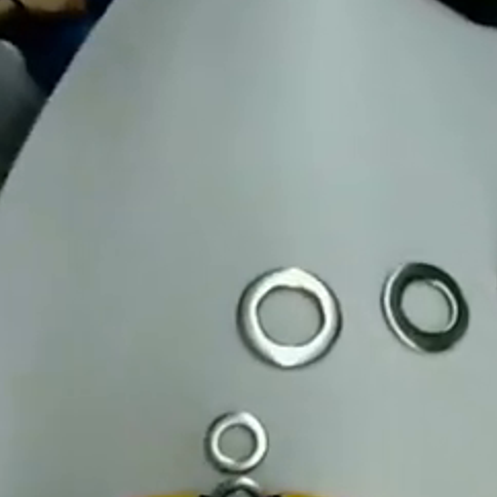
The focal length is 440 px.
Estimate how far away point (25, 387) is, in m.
0.14
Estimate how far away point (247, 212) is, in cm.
16.8
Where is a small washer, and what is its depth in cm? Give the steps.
Location: (239, 419)
Opposite edges: (236, 411), (236, 473)
Apparent span = 473 − 411 = 62 px
True span ≈ 2.0 cm
Depth = focal length × true span ÷ apparent span = 440 × 2.0 ÷ 62 = 14.2 cm
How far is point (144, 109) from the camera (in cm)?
19.4
